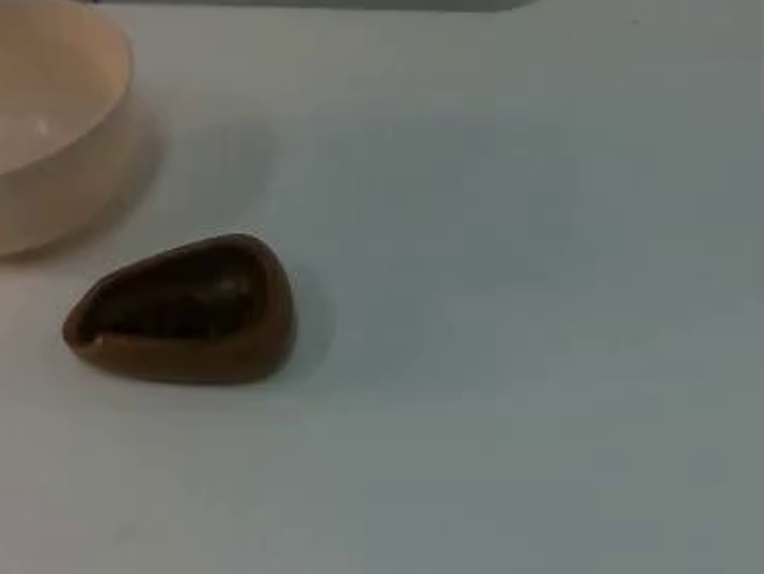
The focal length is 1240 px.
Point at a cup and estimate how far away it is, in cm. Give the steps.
Position in the image: (183, 310)
Edges: (70, 309), (293, 309)
Size in the image = 293 - 70 = 223 px
Physical size ≈ 9.2 cm
Distance = focal length · physical size / size in the image = 1240 · 9.2 / 223 = 51.2 cm
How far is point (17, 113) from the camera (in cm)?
62.9
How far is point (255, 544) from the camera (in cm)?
47.8
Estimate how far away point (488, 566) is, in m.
0.469
